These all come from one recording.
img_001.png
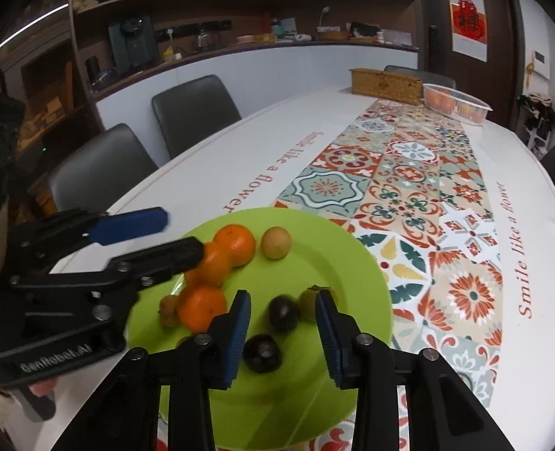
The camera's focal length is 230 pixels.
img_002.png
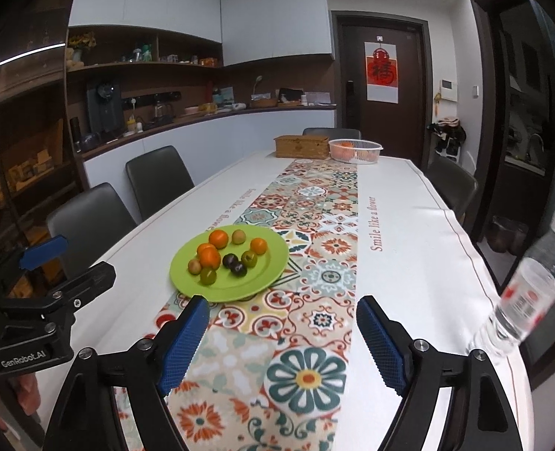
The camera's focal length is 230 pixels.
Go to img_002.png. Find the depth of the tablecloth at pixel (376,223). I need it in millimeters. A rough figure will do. around 510 millimeters
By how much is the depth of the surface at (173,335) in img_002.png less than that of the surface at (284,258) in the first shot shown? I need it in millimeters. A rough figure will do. 132 millimeters
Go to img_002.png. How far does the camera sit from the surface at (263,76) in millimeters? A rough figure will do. around 1990 millimeters
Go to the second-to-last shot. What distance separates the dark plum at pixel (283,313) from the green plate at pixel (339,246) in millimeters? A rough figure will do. around 82 millimeters
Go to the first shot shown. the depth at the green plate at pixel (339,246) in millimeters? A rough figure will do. around 198 millimeters
